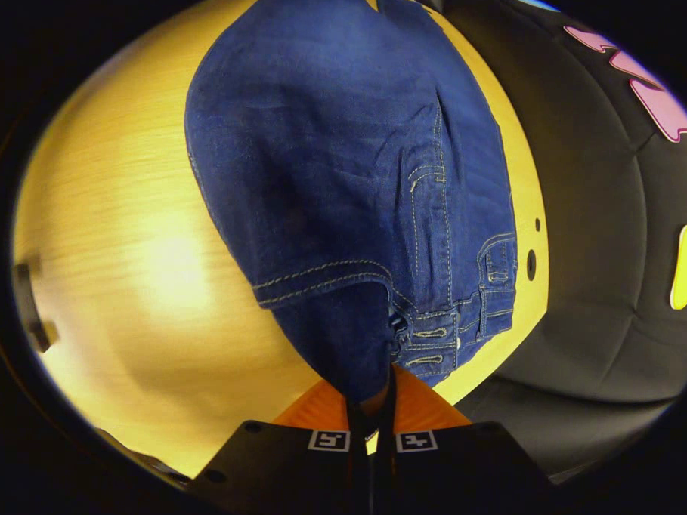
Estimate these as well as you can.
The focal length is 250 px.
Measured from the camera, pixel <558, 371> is 39 cm away.
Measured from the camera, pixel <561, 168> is 31 cm away.
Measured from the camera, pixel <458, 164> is 19 cm away.
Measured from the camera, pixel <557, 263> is 39 cm away.
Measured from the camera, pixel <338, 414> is 8 cm away.
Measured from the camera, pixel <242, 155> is 10 cm away.
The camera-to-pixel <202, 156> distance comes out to 9 cm.
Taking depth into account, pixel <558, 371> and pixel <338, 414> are 71 cm apart.
